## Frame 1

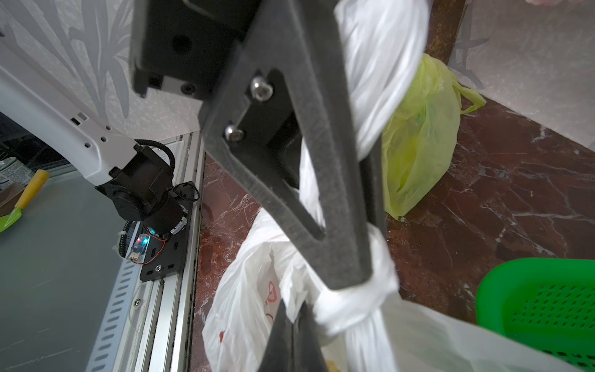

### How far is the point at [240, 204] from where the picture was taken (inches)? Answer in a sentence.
Seen from the camera, the point at [240, 204] lies at a depth of 16.4 inches.

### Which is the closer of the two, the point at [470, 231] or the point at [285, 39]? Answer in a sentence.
When the point at [470, 231] and the point at [285, 39] are compared by distance to the camera, the closer is the point at [285, 39].

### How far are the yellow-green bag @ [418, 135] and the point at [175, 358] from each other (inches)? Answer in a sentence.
The point at [175, 358] lies at a distance from the yellow-green bag @ [418, 135] of about 17.0 inches.

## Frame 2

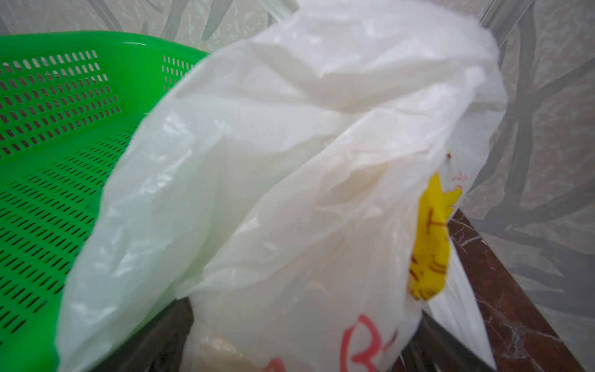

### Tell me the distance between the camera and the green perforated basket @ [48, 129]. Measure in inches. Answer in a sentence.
The green perforated basket @ [48, 129] lies at roughly 9.0 inches from the camera.

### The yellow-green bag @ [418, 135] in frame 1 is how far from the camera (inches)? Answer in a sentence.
The range from the camera to the yellow-green bag @ [418, 135] in frame 1 is 11.7 inches.

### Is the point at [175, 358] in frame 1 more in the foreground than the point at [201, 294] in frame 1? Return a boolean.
true

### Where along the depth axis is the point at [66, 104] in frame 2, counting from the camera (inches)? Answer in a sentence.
The depth of the point at [66, 104] in frame 2 is 9.4 inches.

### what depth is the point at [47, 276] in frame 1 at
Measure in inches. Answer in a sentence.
From the lens, the point at [47, 276] in frame 1 is about 15.0 inches away.

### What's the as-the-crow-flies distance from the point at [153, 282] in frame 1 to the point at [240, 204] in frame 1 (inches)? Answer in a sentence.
The real-world distance between the point at [153, 282] in frame 1 and the point at [240, 204] in frame 1 is approximately 7.2 inches.

